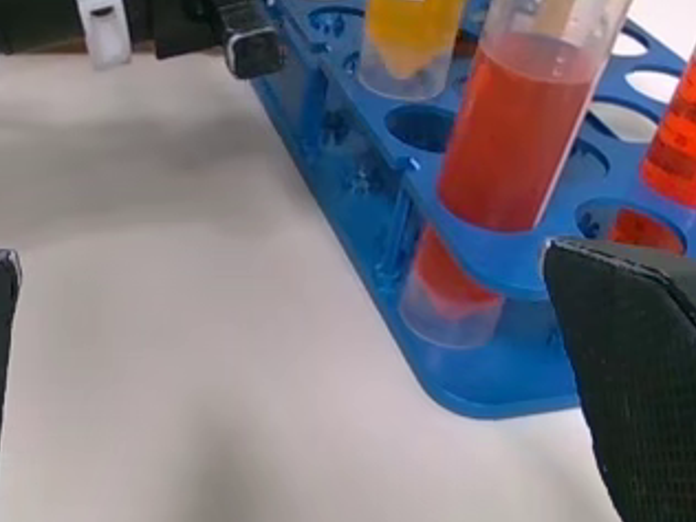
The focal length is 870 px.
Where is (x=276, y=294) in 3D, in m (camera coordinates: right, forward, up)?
(-0.021, 0.254, -0.010)

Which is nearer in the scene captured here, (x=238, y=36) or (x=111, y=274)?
(x=238, y=36)

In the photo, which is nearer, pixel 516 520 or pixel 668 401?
pixel 668 401

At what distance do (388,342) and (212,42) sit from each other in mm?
93

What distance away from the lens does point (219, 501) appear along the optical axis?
0.194 meters

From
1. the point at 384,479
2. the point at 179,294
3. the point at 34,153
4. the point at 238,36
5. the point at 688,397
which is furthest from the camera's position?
the point at 34,153

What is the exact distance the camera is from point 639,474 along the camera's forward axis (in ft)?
0.291

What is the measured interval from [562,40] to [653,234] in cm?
7.2

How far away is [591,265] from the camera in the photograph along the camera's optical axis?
9.7 cm

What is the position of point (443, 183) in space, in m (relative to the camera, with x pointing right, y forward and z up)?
(0.022, 0.218, 0.018)

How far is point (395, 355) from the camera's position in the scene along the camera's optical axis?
24.3 centimetres

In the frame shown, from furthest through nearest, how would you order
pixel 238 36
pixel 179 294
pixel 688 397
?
pixel 179 294 > pixel 238 36 > pixel 688 397

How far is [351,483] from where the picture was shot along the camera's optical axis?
0.206 metres

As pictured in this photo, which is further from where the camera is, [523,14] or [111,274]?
[111,274]

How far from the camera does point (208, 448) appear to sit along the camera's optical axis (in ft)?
0.673

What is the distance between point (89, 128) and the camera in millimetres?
303

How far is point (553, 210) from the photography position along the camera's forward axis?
8.91 inches

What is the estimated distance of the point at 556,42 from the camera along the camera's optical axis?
0.606 ft

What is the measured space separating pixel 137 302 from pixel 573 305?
15.9cm

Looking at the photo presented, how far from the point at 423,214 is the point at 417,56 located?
58mm

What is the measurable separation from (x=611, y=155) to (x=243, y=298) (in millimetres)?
108

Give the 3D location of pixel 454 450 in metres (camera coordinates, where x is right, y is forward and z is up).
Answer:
(0.025, 0.221, -0.046)

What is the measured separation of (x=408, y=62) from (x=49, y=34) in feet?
0.337
